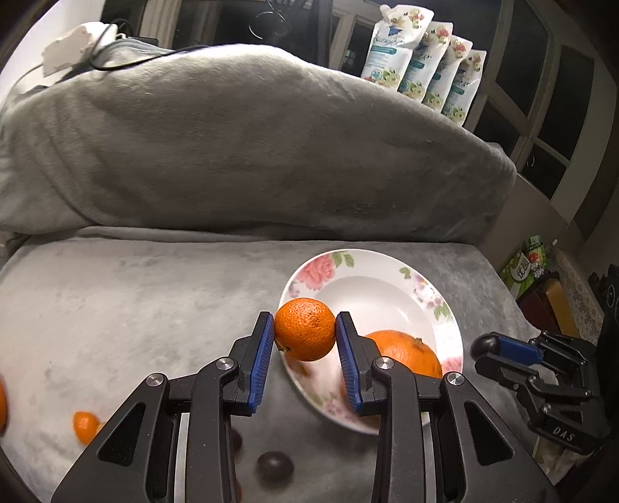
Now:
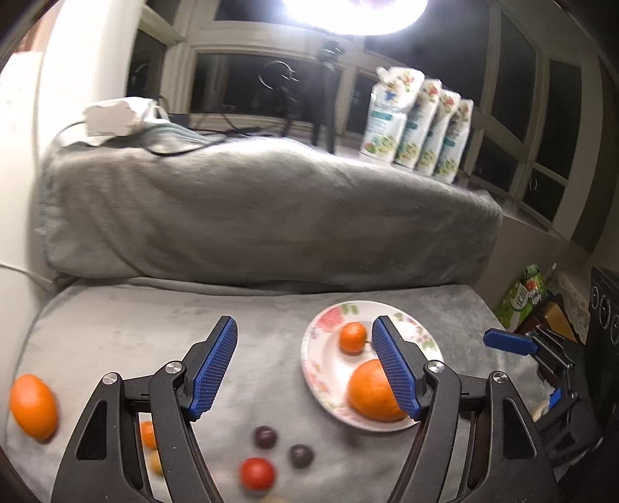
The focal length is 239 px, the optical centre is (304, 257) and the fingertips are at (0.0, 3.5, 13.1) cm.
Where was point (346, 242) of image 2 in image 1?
[340, 173]
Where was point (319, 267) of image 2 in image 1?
[303, 204]
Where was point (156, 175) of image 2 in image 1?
[101, 94]
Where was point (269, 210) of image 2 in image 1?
[238, 123]
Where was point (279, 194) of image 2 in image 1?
[253, 101]
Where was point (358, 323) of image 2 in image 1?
[355, 278]
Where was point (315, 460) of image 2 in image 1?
[295, 471]
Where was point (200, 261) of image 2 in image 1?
[153, 200]
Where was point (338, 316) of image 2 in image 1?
[328, 268]
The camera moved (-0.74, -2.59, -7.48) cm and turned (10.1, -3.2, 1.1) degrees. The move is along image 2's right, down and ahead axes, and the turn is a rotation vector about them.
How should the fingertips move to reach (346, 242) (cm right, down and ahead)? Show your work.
Match in image 1: (340, 173)
Lens distortion: too large to triangulate
Depth ≈ 32.0 cm
Right of the camera = (x - centre x) · depth / focal length = (346 - 304) · 32.0 / 239 = 5.6 cm
Down from the camera = (y - centre y) · depth / focal length = (242 - 257) · 32.0 / 239 = -2.0 cm
From the fingertips = (right, down, depth) - fingertips = (5.6, -2.0, 32.0) - (0.0, 3.5, 13.1) = (5.6, -5.5, 18.9) cm
Between the fingers? no
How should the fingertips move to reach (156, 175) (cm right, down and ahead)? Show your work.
Match in image 1: (101, 94)
Lens distortion: too large to triangulate
Depth ≈ 21.9 cm
Right of the camera ≈ -16.6 cm
Down from the camera ≈ -9.1 cm
From the fingertips = (right, down, depth) - fingertips = (-16.6, -9.1, 21.9) - (0.0, 3.5, 13.1) = (-16.6, -12.6, 8.8) cm
Between the fingers? no
